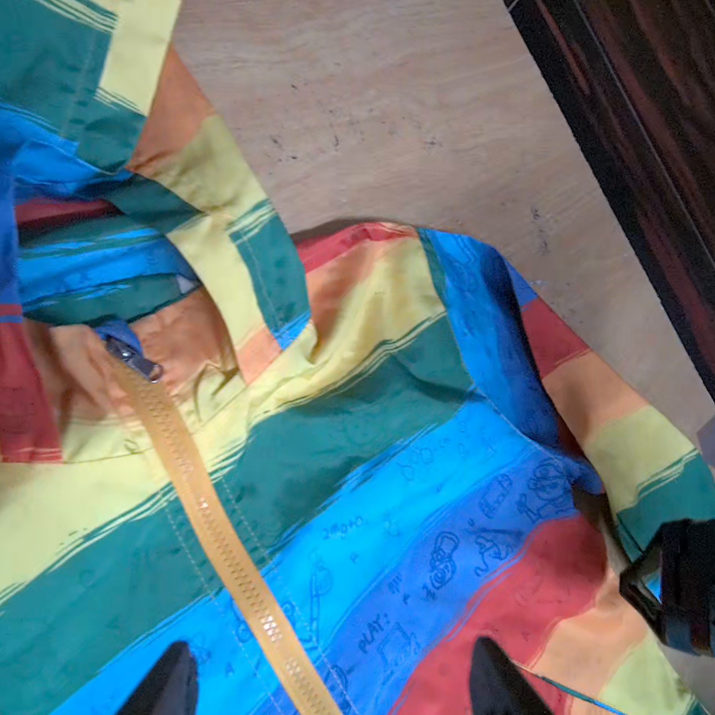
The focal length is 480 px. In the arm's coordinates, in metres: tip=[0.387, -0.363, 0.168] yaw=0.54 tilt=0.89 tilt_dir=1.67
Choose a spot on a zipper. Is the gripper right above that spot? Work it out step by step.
Zipper: pixel (138, 373)
Spot straight below the gripper: (170, 599)
Error right in the picture: about -0.025 m
Error up in the picture: about 0.097 m
Picture right, in the arm's axes = (cos(yaw), sin(yaw)) = (cos(0.54), sin(0.54)) = (0.858, 0.514)
Picture up, in the arm's axes = (-sin(yaw), cos(yaw)) = (-0.514, 0.858)
Move = error right * picture right + error up * picture up = -0.025 * (0.858, 0.514) + 0.097 * (-0.514, 0.858) = (-0.071, 0.070) m
Goal = tip + move = (0.387, -0.363) + (-0.071, 0.070) = (0.316, -0.293) m
Distance to move = sqrt((-0.071)^2 + 0.070^2) = 0.100 m
Lined up (within 0.02 m)? 0.100 >= 0.02, so no
